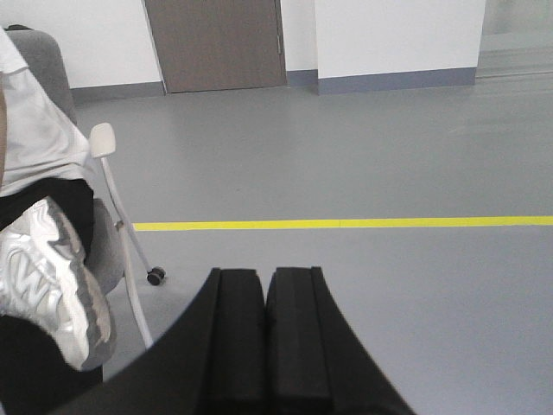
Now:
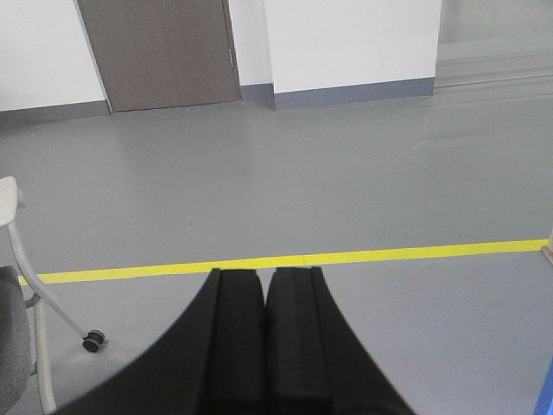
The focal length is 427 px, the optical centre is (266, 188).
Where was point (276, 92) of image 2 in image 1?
[320, 77]
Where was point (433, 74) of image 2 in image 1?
[475, 65]
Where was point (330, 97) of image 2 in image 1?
[372, 84]
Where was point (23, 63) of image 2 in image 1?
[91, 45]
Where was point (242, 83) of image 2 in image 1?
[288, 69]
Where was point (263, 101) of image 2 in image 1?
[308, 86]
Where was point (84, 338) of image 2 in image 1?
[148, 272]
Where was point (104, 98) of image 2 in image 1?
[161, 79]
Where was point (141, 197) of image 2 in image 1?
[194, 166]
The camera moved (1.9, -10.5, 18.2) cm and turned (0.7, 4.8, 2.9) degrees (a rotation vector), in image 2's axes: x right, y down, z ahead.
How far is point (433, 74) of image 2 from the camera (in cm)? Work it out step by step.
Match in image 1: (475, 65)
Lens distortion: small
Corrected for the turn = (475, 65) rotated by (-0.7, -4.8, -2.9) degrees = (426, 66)
Disparity in y = 66 - 74 = -8 px, too small to triangulate
Estimated depth ≈ 261.4 cm
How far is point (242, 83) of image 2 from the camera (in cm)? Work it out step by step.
Match in image 1: (288, 69)
Lens distortion: small
Corrected for the turn = (288, 69) rotated by (-0.7, -4.8, -2.9) degrees = (246, 75)
Disparity in y = 75 - 83 = -8 px, too small to triangulate
Estimated depth ≈ 294.5 cm
